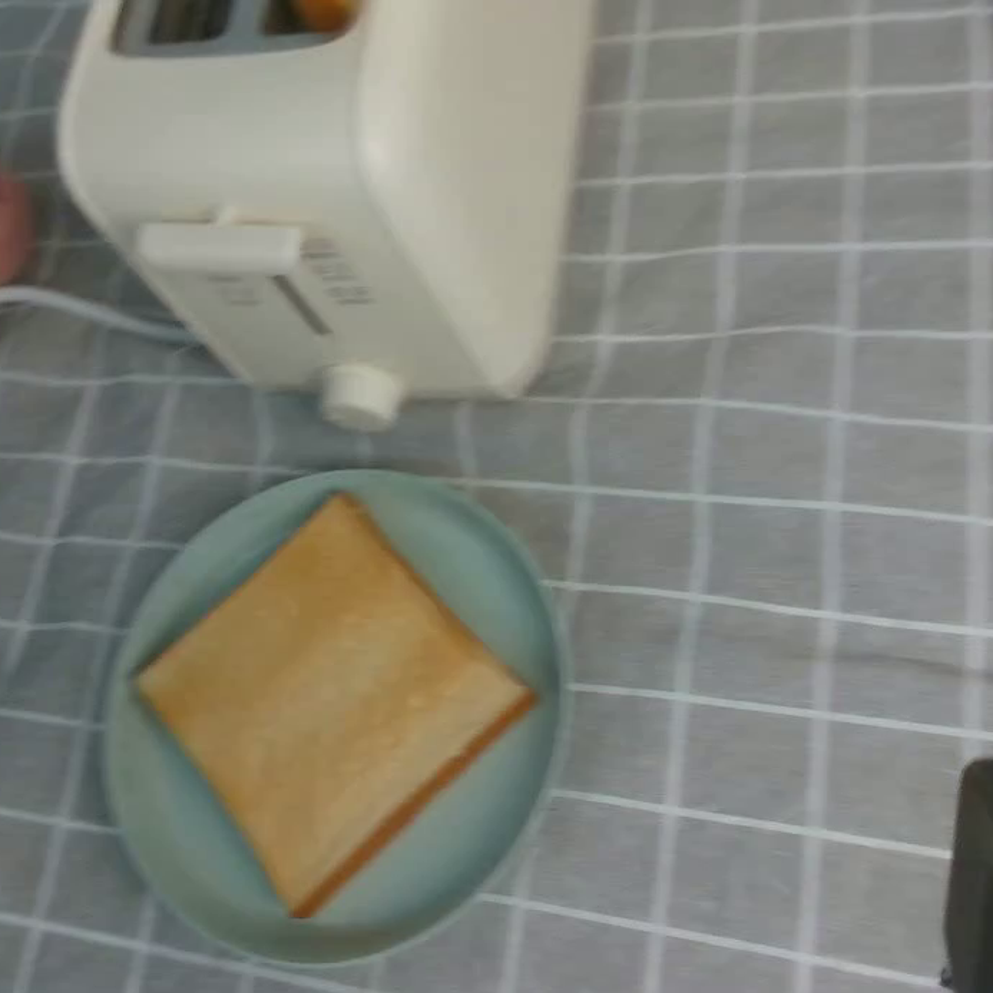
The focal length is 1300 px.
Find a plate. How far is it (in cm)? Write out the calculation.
Pixel: (443, 857)
Endpoints: (157, 893), (513, 538)
Size in pixels = sqrt((513 - 157)**2 + (893 - 538)**2) = 503 px
Real size ~ 18.3 cm
Depth = focal length * real size / size in pixels = 1300 * 18.3 / 503 = 47.3 cm
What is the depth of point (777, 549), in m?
0.482
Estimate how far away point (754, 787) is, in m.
0.450
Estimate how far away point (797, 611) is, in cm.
47.0
